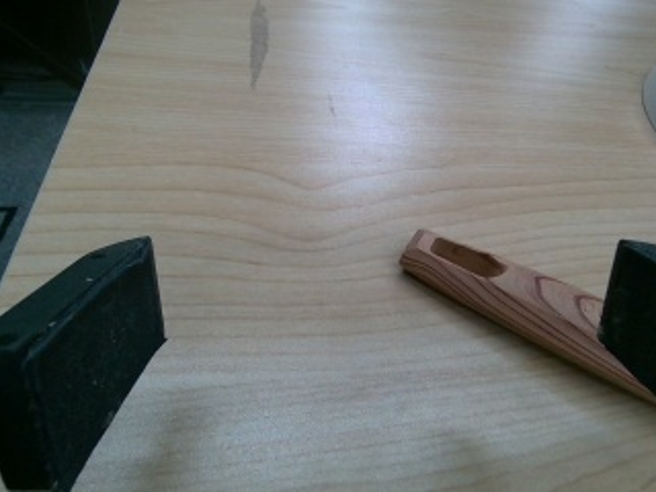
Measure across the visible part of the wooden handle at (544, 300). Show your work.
Real span ≈ 2.0 cm
Edges: (526, 337), (556, 278)
Span in pixels = √((556 − 526)² + (337 − 278)²) = 66 px
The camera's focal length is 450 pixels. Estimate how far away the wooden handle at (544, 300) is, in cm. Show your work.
Distance = focal length × real span ÷ span in pixels = 450 × 2.0 ÷ 66 = 13.6 cm
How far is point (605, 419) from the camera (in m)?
0.121
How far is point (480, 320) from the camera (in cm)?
13.7
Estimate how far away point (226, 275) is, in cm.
13.6
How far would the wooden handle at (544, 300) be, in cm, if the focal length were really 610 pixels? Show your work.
Distance = focal length × real span ÷ span in pixels = 610 × 2.0 ÷ 66 = 18.5 cm
